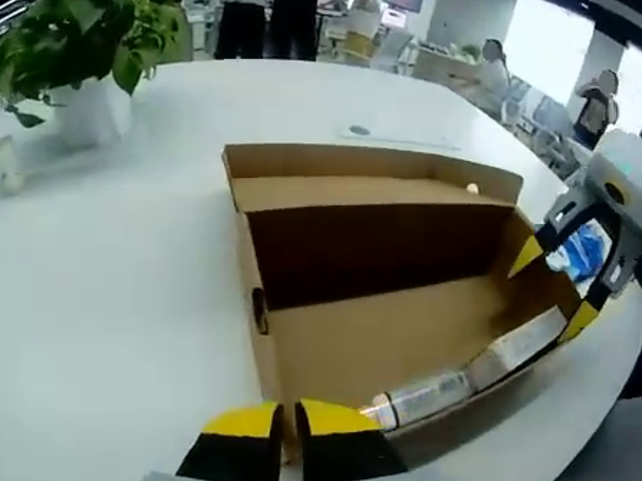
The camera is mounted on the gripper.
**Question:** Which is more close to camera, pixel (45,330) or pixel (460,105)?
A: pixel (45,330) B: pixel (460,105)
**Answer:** A

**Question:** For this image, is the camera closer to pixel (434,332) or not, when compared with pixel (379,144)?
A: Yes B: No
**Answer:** A

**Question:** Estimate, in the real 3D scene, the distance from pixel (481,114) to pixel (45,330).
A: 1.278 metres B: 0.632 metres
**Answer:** A

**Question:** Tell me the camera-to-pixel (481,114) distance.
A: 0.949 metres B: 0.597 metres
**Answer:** A

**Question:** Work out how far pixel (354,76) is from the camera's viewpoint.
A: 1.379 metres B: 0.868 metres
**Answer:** B

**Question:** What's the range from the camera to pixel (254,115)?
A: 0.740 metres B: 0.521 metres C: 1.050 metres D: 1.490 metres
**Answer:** B

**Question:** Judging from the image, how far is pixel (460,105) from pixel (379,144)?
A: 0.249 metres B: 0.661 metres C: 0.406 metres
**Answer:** B

